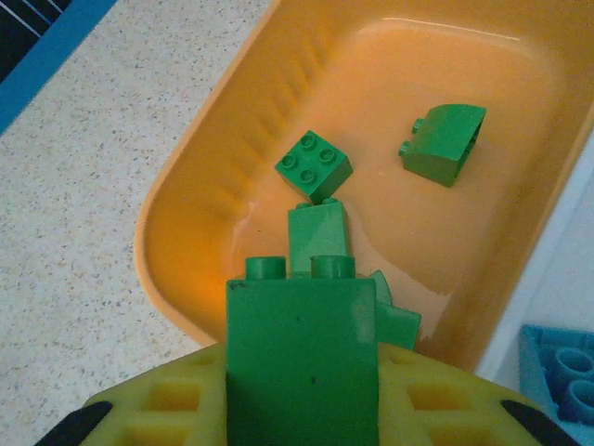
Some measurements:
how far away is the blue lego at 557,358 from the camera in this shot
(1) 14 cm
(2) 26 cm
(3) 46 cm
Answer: 1
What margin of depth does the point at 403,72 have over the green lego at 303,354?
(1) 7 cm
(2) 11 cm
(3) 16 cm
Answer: 3
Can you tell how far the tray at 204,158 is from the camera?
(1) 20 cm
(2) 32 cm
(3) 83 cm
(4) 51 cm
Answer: 1
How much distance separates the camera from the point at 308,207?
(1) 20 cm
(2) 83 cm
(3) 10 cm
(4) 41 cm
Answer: 1
